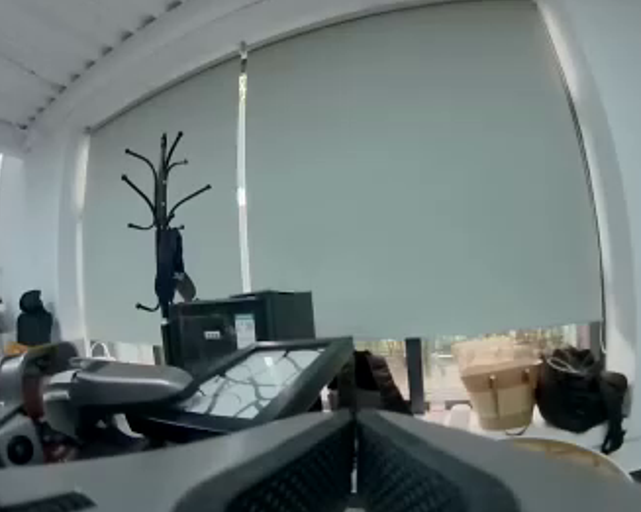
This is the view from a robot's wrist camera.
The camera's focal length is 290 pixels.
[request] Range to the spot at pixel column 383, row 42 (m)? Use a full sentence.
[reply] The z-distance from the camera to the spot at pixel column 383, row 42 is 1.38 metres.
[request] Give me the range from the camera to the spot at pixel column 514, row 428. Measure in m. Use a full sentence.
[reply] From where the picture was taken, the spot at pixel column 514, row 428 is about 0.94 metres away.
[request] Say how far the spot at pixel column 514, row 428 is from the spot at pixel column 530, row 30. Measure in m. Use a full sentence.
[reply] The direct distance between the spot at pixel column 514, row 428 and the spot at pixel column 530, row 30 works out to 1.95 metres.
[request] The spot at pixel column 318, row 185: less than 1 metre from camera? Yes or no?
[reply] no
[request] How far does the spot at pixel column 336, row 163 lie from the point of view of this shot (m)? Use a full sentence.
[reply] Along the camera's viewing axis, the spot at pixel column 336, row 163 is 1.42 metres out.
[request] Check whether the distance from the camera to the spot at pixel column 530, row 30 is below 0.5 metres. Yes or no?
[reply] no
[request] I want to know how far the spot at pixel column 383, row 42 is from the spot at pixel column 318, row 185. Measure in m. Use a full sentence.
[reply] As the crow flies, the spot at pixel column 383, row 42 to the spot at pixel column 318, row 185 is 0.88 metres.
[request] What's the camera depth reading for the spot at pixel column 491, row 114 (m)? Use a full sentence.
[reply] The spot at pixel column 491, row 114 is at a depth of 1.18 metres.
